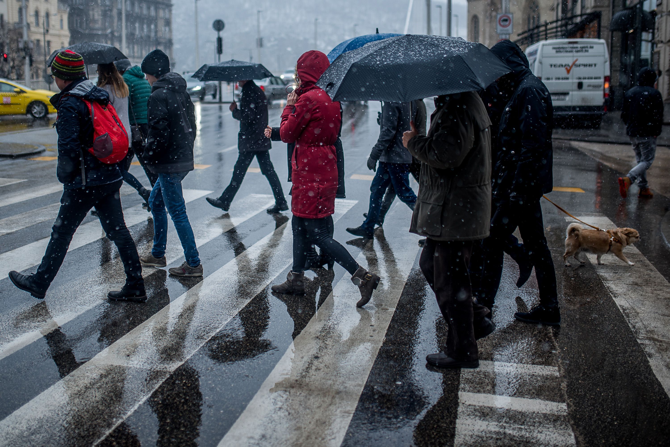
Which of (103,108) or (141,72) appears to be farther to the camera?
(141,72)

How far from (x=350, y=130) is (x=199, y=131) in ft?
15.0

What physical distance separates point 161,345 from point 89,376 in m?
0.53

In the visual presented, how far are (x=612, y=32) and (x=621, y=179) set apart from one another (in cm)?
2106

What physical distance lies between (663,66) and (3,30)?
159ft

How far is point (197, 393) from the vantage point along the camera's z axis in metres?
3.30

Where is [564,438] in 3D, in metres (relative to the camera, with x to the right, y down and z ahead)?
(1.11, 1.04, 2.91)

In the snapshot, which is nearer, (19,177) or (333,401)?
(333,401)

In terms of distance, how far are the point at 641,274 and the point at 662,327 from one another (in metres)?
1.33

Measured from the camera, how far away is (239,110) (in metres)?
7.78

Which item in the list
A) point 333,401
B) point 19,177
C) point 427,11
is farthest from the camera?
point 427,11

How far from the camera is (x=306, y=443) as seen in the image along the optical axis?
2840mm

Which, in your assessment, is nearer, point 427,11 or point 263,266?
point 263,266

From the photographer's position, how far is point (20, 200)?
8.35 m

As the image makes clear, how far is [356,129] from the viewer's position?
1883cm

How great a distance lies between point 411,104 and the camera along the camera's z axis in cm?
372

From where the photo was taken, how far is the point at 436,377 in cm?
351

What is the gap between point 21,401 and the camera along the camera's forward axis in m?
3.22

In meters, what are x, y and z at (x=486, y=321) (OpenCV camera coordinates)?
(0.96, 0.62, 3.80)

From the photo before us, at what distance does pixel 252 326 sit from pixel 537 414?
78.9 inches

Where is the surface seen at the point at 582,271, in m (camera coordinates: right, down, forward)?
(2.29, 0.45, 5.54)

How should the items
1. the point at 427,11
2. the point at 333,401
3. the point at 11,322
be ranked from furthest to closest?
1. the point at 427,11
2. the point at 11,322
3. the point at 333,401

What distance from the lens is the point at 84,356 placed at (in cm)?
375
